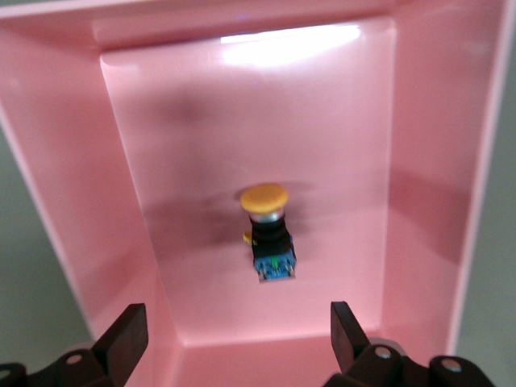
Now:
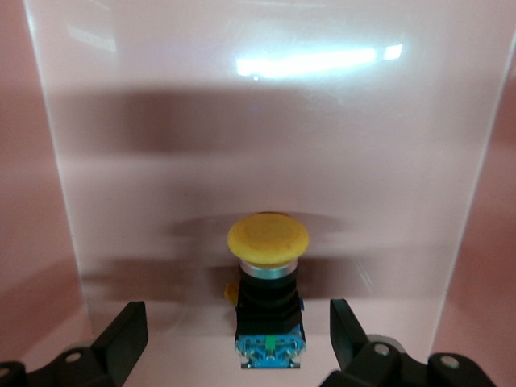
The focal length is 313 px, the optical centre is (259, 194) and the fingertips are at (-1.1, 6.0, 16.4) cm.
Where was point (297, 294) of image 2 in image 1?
[286, 230]
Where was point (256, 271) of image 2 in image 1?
[260, 218]
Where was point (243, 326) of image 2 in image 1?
[257, 254]
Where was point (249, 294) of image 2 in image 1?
[258, 234]
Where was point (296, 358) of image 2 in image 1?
[292, 271]
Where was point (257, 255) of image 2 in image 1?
[259, 208]
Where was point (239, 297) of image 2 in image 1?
[250, 235]
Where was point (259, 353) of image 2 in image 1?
[269, 271]
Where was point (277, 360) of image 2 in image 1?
[281, 274]
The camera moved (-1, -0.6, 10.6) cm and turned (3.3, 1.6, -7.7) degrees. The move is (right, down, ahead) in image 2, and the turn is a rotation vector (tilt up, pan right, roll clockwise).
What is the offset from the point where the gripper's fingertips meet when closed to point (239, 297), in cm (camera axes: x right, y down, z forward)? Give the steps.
Match in image 1: (250, 235)
Lens distortion: small
With the camera's turn undone = (250, 235) rotated by (-3.3, -1.6, 7.7) degrees = (234, 251)
Parallax in y = 251 - 297 = -46 px
Pixels from centre = 251 - 194 = 57 px
Depth = (focal length * move down - pixels from centre * move ahead) / parallax = (313 * (-0.6) - 57 * 10.6) / (-46) = (-187.8 - 604.2) / (-46) = -792 / (-46) = 17.2 cm
Right of the camera = (x - centre x) * depth / focal length = (239 - 259) * 17.2 / 313 = -1.1 cm
Down from the camera = (y - centre y) * depth / focal length = (297 - 194) * 17.2 / 313 = 5.7 cm
From the fingertips = (right, down, depth) - fingertips = (-1.1, 5.7, 17.2) - (-1.1, 6.0, 16.4) = (0.0, -0.3, 0.8) cm
If I closed now, would that point be between the fingertips? maybe
